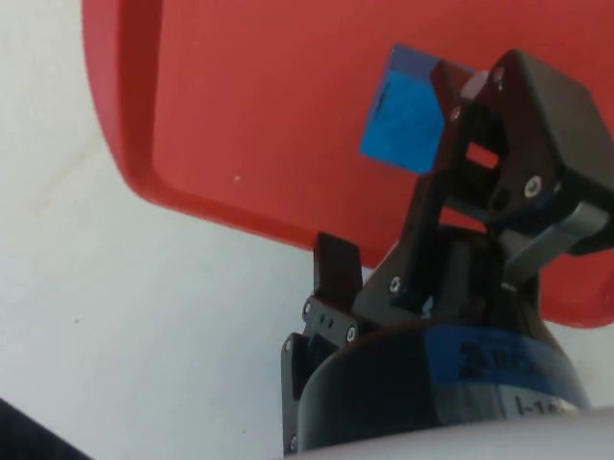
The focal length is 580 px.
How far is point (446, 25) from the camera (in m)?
0.323
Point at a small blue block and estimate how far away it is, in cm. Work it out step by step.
Pixel: (404, 129)
Opposite edges: (393, 164), (429, 54)
Size in pixels = sqrt((429 - 393)^2 + (164 - 54)^2) = 116 px
Physical size: about 6.3 cm
Distance = focal length * physical size / size in pixels = 580 * 6.3 / 116 = 31.5 cm
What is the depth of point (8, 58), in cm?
38.3
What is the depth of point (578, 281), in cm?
39.9
